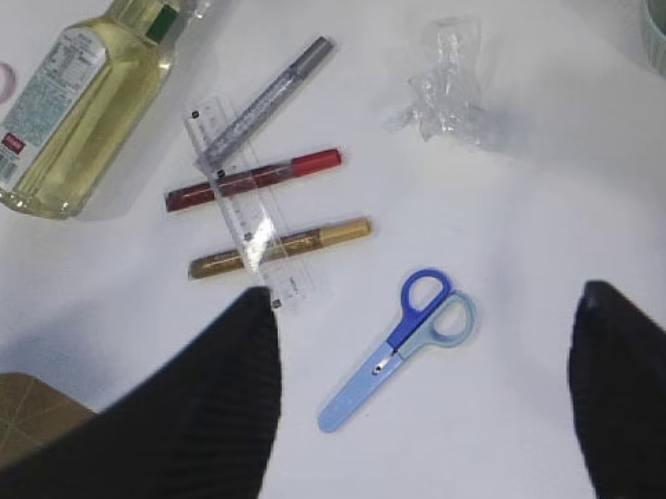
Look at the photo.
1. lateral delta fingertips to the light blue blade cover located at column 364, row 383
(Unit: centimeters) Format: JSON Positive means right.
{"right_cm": -3.3}
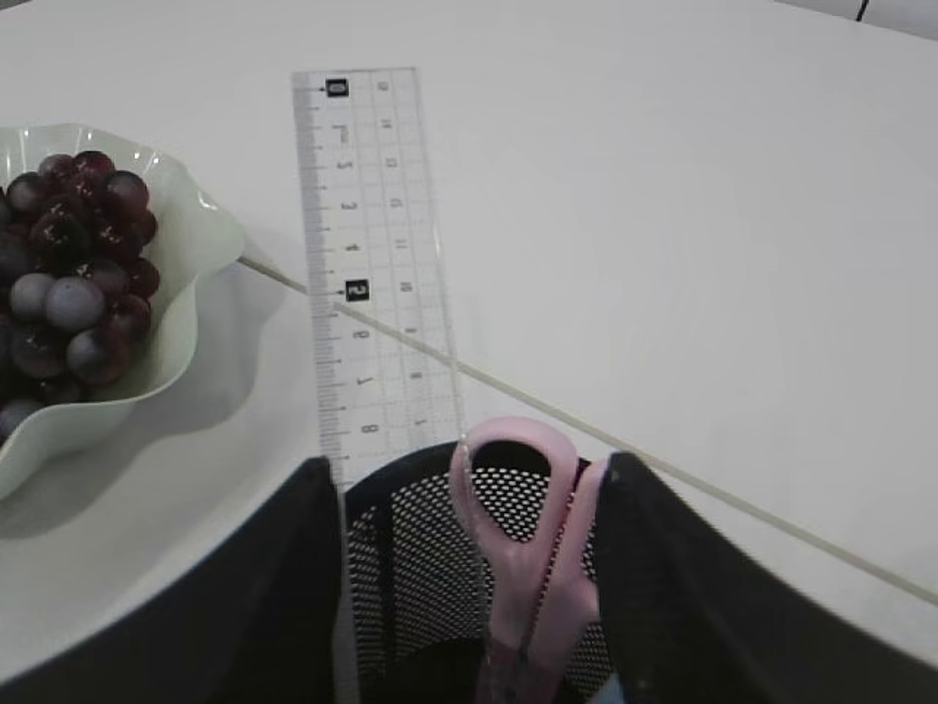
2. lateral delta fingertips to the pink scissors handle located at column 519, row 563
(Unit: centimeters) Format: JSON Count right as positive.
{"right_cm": 1.2}
